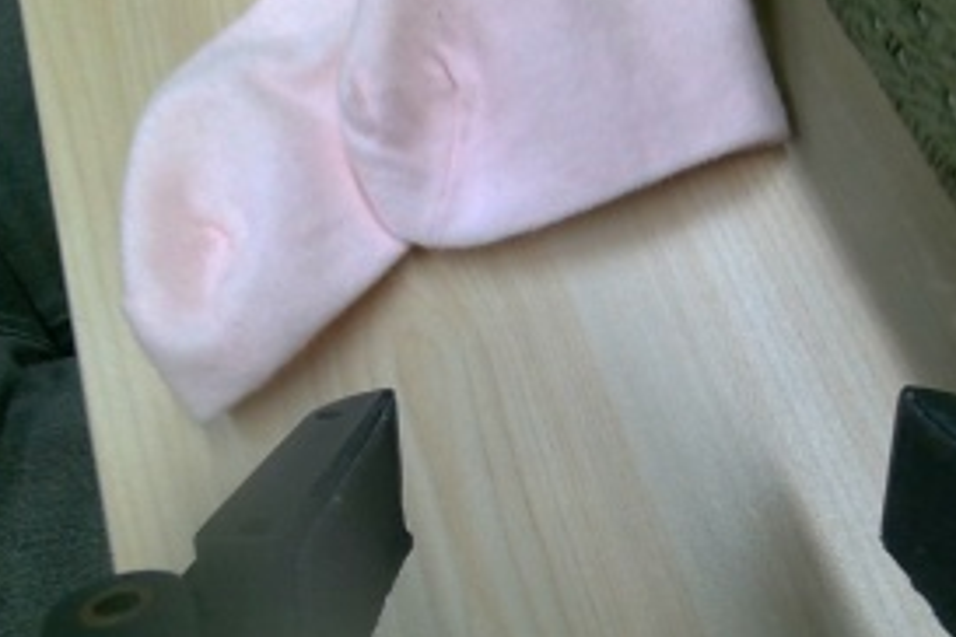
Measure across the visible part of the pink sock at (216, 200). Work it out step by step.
Physical span ≈ 4.8 cm
Edges: (123, 215), (351, 179)
Span in the image = √((351 - 123)² + (215 - 179)²) = 231 px
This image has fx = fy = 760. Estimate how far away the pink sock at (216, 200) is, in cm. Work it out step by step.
Distance = focal length · physical span / span in the image = 760 · 4.8 / 231 = 15.8 cm
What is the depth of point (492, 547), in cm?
14.8
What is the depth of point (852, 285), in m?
0.152
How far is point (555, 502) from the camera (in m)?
0.149
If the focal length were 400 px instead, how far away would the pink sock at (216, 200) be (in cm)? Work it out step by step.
Distance = focal length · physical span / span in the image = 400 · 4.8 / 231 = 8.3 cm
